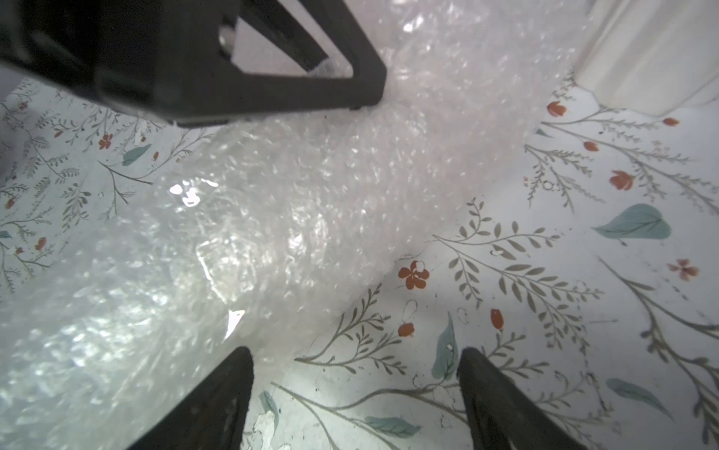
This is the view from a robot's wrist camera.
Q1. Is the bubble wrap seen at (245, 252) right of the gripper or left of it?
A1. left

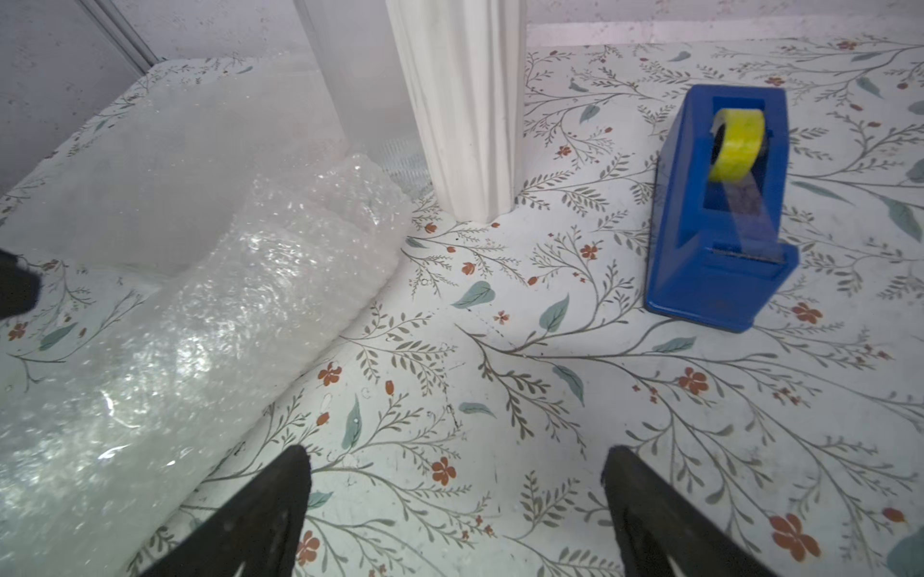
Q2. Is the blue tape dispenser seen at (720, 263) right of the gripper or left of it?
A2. right

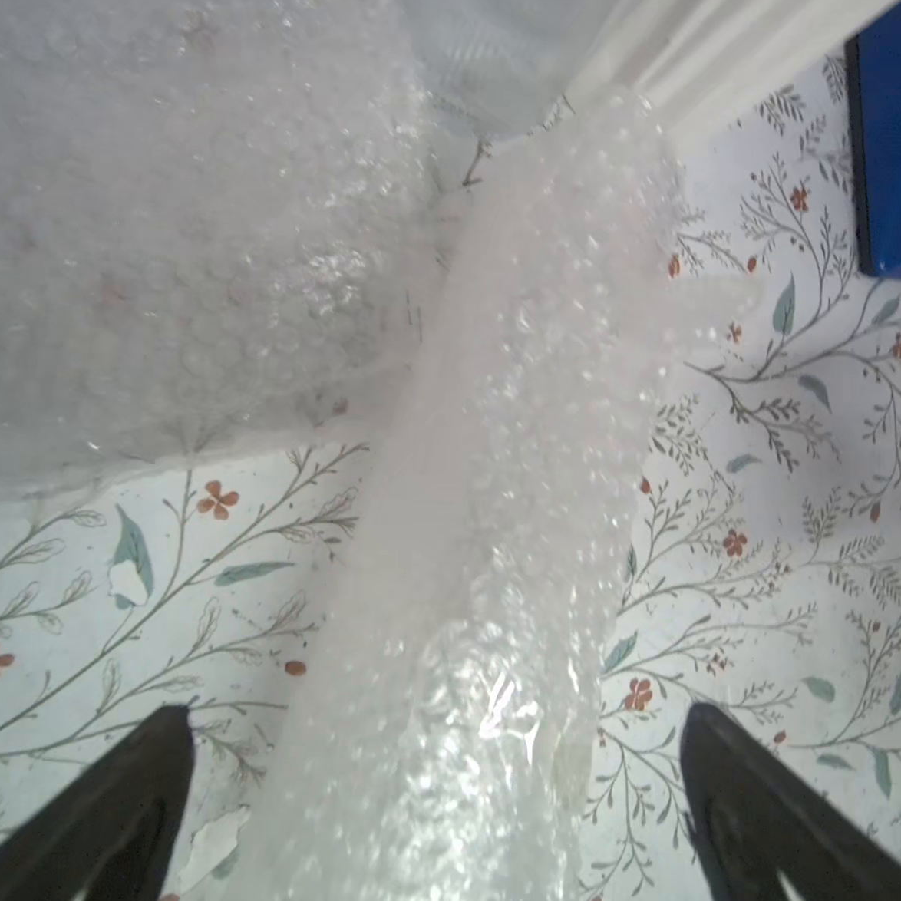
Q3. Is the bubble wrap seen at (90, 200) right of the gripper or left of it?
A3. left

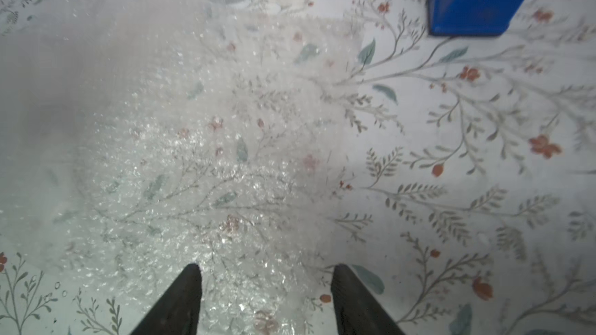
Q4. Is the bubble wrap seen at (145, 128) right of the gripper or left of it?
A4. left

